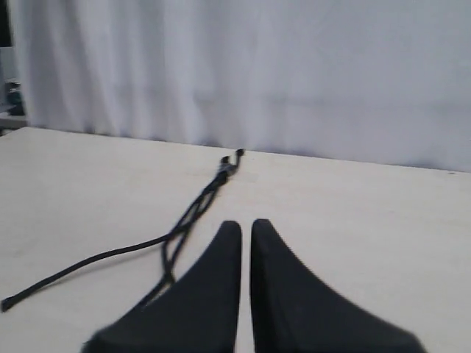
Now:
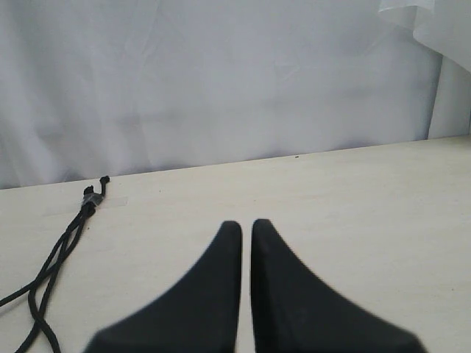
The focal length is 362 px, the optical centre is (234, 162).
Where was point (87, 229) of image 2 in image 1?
[219, 196]
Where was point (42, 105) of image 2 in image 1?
[201, 72]
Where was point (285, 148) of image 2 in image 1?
[439, 161]
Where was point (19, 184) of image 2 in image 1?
[166, 139]
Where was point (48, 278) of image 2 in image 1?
[180, 234]
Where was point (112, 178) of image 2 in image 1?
[247, 152]
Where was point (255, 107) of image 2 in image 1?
[415, 109]
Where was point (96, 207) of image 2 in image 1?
[229, 177]
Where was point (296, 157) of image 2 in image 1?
[451, 173]
